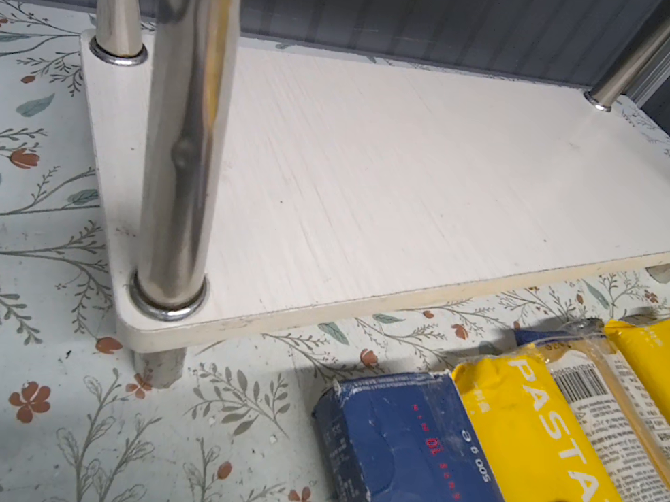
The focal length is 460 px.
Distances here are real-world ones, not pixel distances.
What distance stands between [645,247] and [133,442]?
0.353 metres

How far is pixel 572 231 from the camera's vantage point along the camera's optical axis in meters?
0.319

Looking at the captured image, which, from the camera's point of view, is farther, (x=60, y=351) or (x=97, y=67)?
(x=97, y=67)

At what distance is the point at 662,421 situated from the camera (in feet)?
0.995

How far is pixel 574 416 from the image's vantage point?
27.1 cm

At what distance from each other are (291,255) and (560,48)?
66.2cm

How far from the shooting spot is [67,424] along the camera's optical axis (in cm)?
19.7

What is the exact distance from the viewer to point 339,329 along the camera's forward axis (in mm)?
282

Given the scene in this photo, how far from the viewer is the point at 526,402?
0.260 metres

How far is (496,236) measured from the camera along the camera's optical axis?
284 mm

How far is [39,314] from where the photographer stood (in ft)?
0.726

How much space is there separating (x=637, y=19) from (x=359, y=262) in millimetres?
729

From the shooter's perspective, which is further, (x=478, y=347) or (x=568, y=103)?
(x=568, y=103)

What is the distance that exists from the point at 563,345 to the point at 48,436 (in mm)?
298

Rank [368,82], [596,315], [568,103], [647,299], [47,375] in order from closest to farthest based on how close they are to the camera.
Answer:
[47,375] → [368,82] → [596,315] → [647,299] → [568,103]

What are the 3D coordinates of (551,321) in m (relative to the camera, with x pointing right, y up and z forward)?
(0.165, -0.051, 0.359)

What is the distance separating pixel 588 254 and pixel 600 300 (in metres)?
0.115

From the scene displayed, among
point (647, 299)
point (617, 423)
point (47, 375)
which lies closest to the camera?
point (47, 375)

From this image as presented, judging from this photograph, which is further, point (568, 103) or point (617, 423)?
point (568, 103)

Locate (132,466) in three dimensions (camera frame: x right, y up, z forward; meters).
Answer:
(-0.089, -0.089, 0.196)

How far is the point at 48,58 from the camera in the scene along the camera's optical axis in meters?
0.338

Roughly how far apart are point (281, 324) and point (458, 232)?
125 millimetres

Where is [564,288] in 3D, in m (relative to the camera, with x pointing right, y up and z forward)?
(0.191, -0.029, 0.391)
